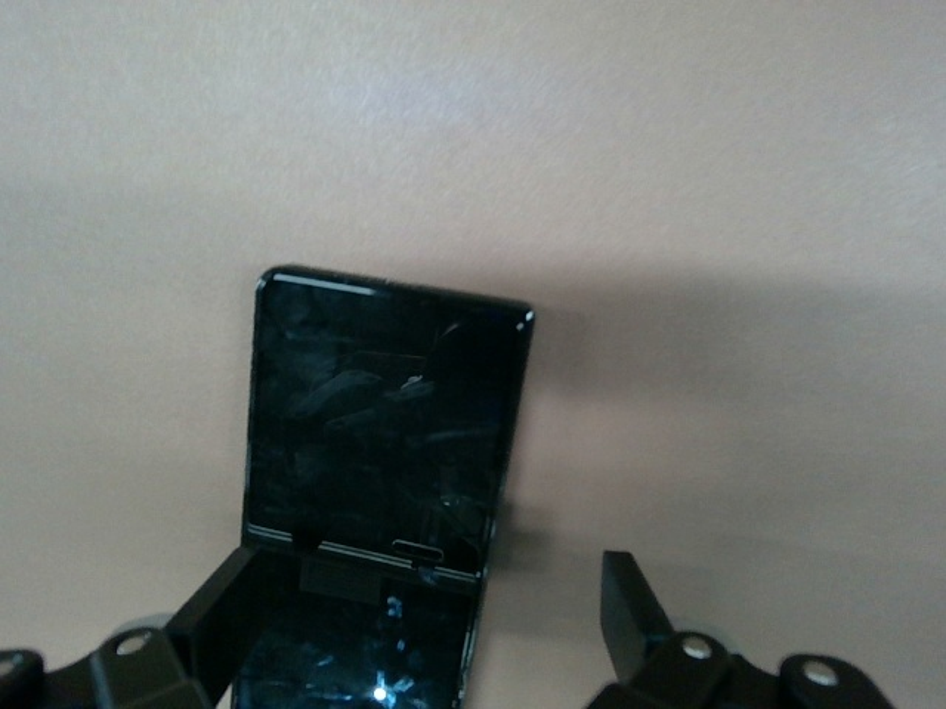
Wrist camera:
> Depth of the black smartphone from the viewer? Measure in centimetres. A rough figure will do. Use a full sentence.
The z-distance from the camera to the black smartphone is 15 centimetres.
